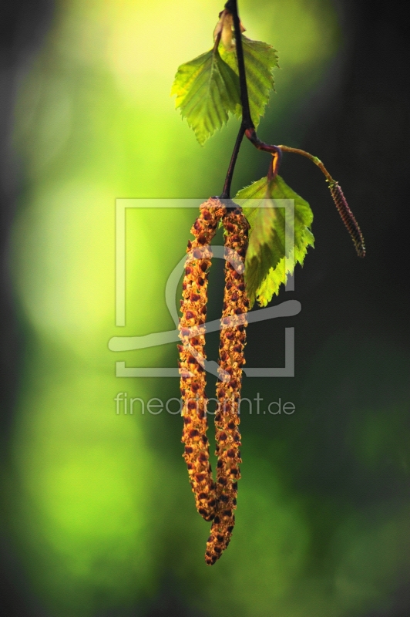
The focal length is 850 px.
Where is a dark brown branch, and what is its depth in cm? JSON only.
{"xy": [233, 164], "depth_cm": 14.0}
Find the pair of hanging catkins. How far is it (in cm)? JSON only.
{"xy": [227, 373], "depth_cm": 14.9}
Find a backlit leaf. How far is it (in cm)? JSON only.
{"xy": [206, 93], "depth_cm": 15.0}
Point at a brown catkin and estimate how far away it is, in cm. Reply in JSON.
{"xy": [230, 385], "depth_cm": 14.9}
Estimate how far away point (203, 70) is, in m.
0.149
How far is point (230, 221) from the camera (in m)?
0.147
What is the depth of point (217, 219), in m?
0.147
